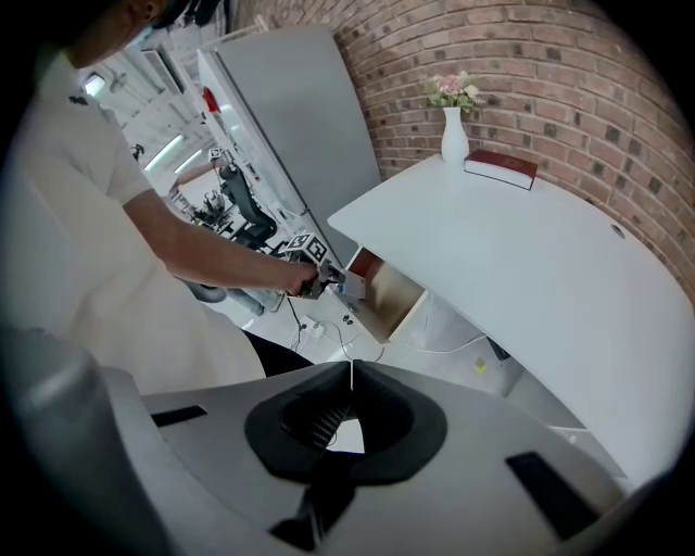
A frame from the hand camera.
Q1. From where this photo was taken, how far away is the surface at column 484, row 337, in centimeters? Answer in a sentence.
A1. The surface at column 484, row 337 lies at roughly 76.6 cm from the camera.

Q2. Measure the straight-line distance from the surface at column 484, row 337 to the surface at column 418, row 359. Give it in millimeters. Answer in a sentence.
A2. The real-world distance between the surface at column 484, row 337 and the surface at column 418, row 359 is approximately 424 mm.

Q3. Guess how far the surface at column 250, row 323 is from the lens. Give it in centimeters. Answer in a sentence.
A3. From the lens, the surface at column 250, row 323 is about 156.7 cm away.

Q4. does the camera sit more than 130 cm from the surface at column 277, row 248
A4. Yes

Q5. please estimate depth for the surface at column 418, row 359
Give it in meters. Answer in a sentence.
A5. The z-distance from the camera to the surface at column 418, row 359 is 0.855 m.

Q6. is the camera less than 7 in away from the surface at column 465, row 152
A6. No

